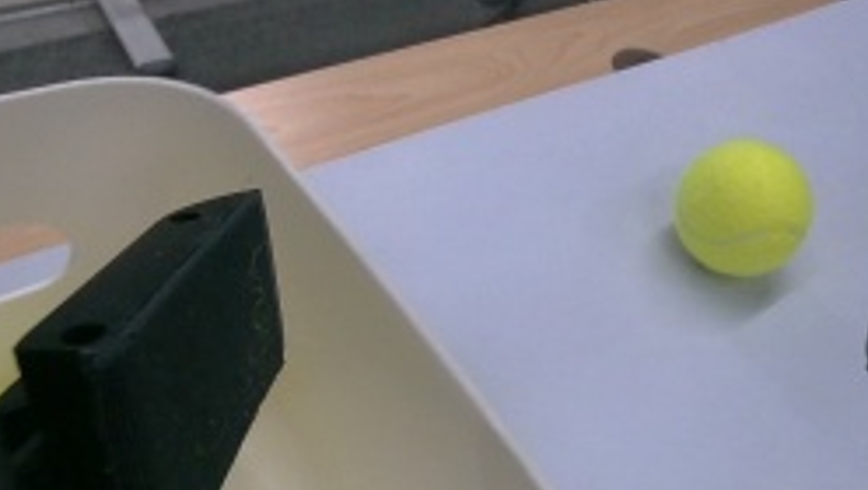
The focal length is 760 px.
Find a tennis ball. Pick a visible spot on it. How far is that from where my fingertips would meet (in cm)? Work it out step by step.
Where the fingertips would meet: pixel (561, 267), depth ≈ 10.8 cm
Tennis ball: pixel (743, 222), depth ≈ 34.9 cm
Forward = object depth - fingertip depth = 34.9 - 10.8 = 24.1 cm
Right of the fingertips ≈ 9.4 cm
Down from the fingertips ≈ -3.2 cm
Distance = sqrt(forward^2 + right^2 + down^2) = sqrt(24.1^2 + 9.4^2 + (-3.2)^2) = 26.1 cm
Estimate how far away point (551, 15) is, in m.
0.568
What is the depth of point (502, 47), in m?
0.530
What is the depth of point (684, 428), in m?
0.328
